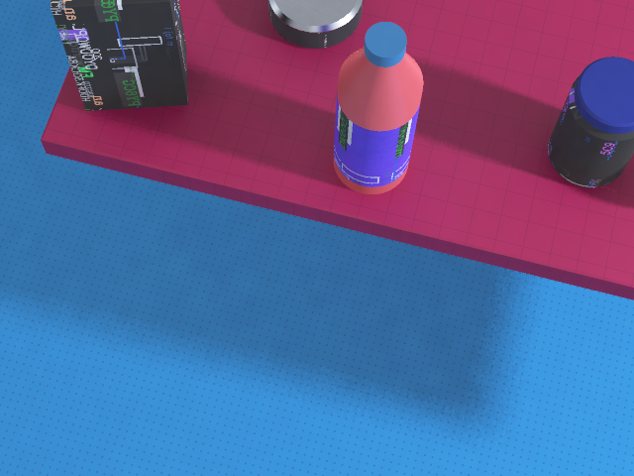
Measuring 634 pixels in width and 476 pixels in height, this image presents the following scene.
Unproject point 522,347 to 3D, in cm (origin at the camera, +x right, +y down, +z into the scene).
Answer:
(28.6, 15.2, 163.4)

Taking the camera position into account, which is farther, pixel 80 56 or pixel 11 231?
pixel 11 231

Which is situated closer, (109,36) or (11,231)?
(109,36)

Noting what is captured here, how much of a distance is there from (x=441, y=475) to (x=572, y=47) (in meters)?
0.70

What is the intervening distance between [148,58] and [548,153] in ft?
1.15

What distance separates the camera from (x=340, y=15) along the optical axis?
3.371 feet

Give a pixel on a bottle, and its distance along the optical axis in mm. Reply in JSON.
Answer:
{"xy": [376, 111], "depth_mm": 872}

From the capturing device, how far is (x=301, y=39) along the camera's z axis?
103.8 cm

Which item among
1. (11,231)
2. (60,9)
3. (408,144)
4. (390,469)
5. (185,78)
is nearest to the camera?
(60,9)

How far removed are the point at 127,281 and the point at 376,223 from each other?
0.75m

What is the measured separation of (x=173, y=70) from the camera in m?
0.97

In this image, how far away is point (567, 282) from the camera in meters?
1.00

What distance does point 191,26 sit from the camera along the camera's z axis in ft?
3.48

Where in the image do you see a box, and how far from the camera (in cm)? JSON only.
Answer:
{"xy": [125, 52], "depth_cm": 94.3}

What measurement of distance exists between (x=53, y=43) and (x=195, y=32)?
2.686 feet

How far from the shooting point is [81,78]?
97.6cm

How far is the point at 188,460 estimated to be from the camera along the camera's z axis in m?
1.57

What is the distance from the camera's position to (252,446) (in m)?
1.57

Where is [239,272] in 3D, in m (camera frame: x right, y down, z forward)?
(-0.111, 0.049, 1.671)
